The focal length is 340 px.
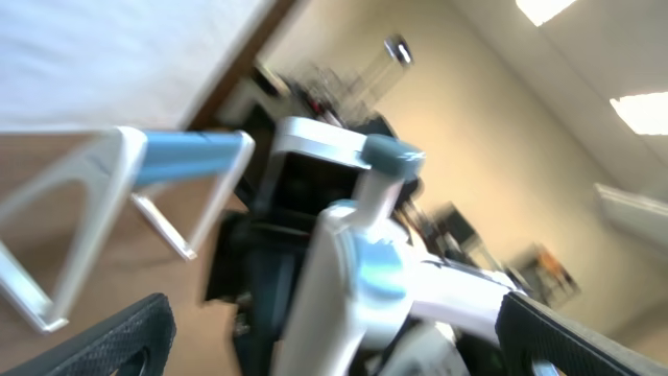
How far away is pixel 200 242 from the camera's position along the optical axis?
29.97 inches

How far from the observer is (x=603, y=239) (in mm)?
3593

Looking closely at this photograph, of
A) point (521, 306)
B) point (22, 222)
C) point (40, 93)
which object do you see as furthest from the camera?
point (40, 93)

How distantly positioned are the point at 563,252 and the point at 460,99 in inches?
79.21

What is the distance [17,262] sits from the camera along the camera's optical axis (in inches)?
17.90

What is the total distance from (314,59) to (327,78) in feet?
1.30

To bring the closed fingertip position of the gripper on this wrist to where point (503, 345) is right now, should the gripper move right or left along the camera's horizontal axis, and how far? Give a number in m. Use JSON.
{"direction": "right", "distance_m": 0.046}

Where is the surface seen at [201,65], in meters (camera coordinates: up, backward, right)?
(0.343, -0.929, -0.348)

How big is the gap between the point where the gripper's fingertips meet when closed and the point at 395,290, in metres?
0.02

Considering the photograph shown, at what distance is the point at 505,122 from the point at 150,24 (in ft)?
12.61

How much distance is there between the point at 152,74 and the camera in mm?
792

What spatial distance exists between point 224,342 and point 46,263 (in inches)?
12.15

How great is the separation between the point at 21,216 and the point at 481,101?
4.03 metres

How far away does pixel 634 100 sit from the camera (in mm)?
2900

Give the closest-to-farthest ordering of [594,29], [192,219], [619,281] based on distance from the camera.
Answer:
[192,219] < [594,29] < [619,281]

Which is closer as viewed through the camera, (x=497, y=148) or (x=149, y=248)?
(x=149, y=248)

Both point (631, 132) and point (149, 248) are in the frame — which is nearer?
point (149, 248)

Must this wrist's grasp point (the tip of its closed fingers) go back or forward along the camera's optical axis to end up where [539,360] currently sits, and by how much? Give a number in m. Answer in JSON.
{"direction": "back", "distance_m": 0.024}

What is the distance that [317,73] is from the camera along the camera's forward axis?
3.86 m

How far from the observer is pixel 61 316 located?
43.0 centimetres

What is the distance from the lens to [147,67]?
75.7 centimetres

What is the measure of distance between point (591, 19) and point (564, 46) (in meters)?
0.37

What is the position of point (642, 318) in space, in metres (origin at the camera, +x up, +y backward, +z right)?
(-1.345, -3.524, 3.296)

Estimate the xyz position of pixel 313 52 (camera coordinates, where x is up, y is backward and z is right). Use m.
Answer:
(1.409, -3.479, -0.149)

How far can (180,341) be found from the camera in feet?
1.81

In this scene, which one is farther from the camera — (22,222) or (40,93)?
(40,93)

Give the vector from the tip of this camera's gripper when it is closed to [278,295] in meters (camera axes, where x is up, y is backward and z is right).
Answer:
(-0.012, -0.056, -0.023)
